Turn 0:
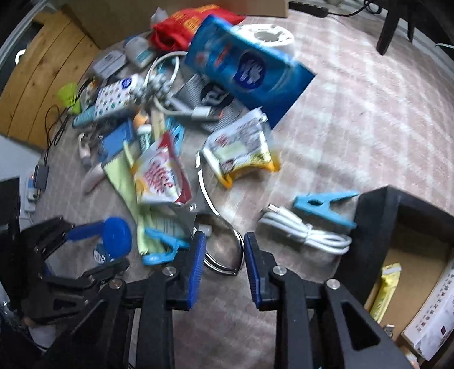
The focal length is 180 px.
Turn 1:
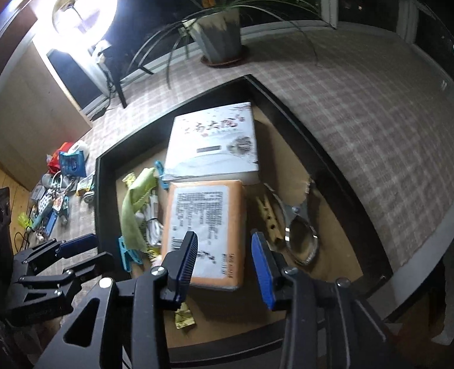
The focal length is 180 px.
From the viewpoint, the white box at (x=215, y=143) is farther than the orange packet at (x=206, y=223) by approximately 4.9 centimeters.
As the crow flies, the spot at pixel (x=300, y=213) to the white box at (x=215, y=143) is 13.3 centimeters.
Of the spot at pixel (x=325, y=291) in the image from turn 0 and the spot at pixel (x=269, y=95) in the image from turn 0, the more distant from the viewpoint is the spot at pixel (x=269, y=95) in the image from turn 0.
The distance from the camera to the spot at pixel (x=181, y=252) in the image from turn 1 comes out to 8.9 centimeters.
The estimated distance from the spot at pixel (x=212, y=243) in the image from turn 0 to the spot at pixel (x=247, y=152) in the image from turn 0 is 8.7 centimeters.
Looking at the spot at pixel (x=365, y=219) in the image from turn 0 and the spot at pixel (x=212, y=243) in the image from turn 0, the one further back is the spot at pixel (x=212, y=243) in the image from turn 0.
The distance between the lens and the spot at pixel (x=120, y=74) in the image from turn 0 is 24.6 centimeters.
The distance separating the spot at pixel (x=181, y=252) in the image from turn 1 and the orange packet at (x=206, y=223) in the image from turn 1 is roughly 8.6 centimeters.
